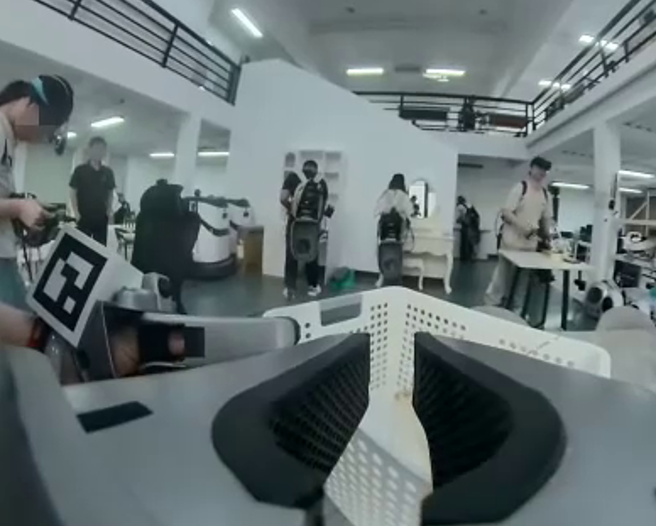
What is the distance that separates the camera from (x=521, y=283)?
6.329 feet

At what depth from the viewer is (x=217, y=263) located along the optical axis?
3.089 m

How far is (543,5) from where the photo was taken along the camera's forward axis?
178.1 cm

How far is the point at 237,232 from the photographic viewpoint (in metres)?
3.371

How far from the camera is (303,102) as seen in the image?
3.379 metres

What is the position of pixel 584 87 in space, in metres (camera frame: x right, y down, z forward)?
(3.695, -2.468, 1.919)

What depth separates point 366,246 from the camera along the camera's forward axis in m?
3.512

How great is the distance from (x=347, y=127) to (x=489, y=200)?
3315 millimetres

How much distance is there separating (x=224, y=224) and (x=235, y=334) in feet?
10.718

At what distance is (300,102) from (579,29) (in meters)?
4.716

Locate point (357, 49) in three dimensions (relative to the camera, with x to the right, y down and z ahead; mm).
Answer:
(405, -4370, 4107)

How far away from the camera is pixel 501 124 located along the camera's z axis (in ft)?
12.953

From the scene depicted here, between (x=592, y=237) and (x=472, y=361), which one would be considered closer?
(x=472, y=361)

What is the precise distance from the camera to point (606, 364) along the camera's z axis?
164mm

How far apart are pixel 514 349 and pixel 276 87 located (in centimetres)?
441.7

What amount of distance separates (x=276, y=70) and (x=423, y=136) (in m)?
2.650

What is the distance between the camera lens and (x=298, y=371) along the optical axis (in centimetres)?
7.8

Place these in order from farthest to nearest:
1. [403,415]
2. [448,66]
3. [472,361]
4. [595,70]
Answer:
1. [448,66]
2. [595,70]
3. [403,415]
4. [472,361]

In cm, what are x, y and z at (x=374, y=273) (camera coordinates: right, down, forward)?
(64.6, 15.3, 358.3)

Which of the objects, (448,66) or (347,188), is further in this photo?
(448,66)

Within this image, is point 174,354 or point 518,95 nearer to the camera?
point 174,354

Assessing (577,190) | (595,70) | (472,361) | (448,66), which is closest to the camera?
(472,361)

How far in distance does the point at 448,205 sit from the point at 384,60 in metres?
3.604
